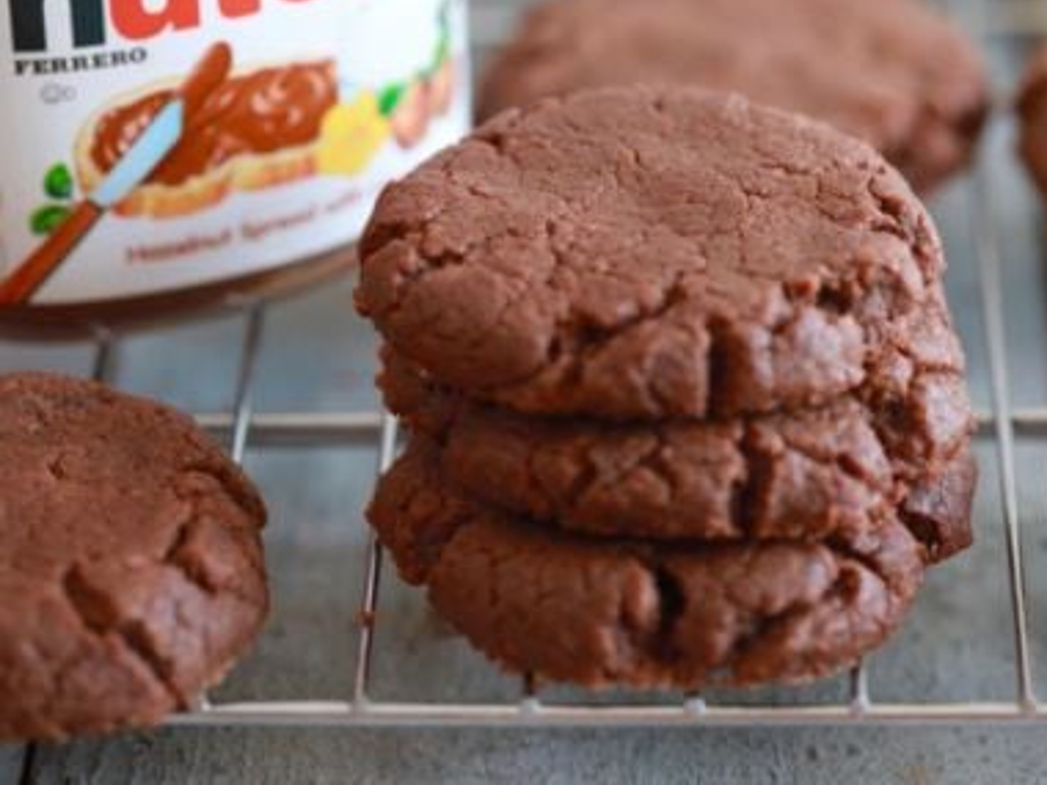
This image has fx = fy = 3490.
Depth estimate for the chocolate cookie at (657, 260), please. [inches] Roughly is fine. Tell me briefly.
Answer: Somewhere near 15 inches.
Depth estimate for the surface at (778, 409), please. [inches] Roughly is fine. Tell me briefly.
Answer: Somewhere near 15 inches.
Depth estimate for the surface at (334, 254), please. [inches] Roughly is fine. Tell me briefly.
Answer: Somewhere near 18 inches.
